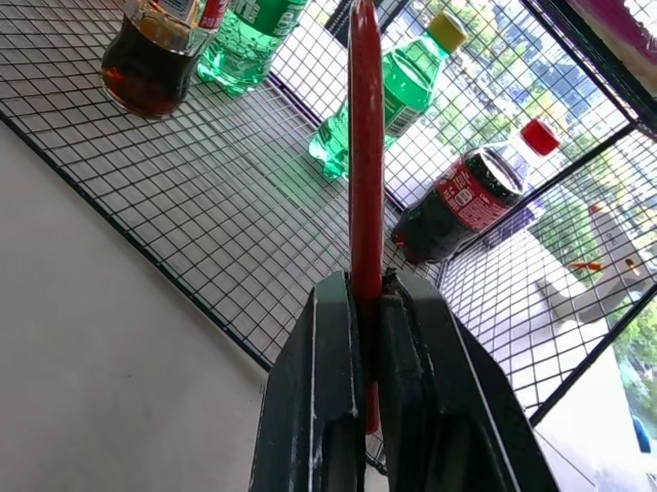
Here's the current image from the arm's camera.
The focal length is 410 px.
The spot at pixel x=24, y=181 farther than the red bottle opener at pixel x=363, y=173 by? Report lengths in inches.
4.7 in
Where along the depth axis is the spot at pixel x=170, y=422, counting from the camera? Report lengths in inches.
6.9 in
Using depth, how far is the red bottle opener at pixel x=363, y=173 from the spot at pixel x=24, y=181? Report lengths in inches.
7.8 in
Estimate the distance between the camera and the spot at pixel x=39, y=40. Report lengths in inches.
10.0 in
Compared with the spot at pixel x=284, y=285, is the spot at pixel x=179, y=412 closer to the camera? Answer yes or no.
yes
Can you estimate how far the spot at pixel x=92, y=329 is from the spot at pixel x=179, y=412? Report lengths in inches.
2.1 in
